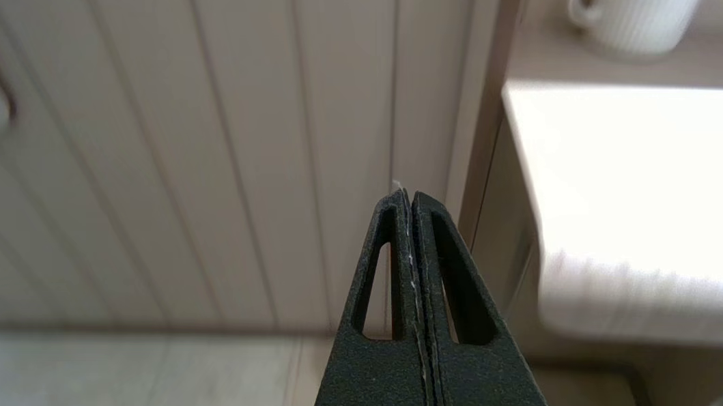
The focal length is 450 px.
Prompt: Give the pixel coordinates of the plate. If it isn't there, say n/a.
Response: n/a

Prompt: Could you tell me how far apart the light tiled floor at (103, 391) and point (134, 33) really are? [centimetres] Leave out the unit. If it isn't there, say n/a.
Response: 62.9

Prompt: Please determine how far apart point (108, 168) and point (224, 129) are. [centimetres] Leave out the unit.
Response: 19.1

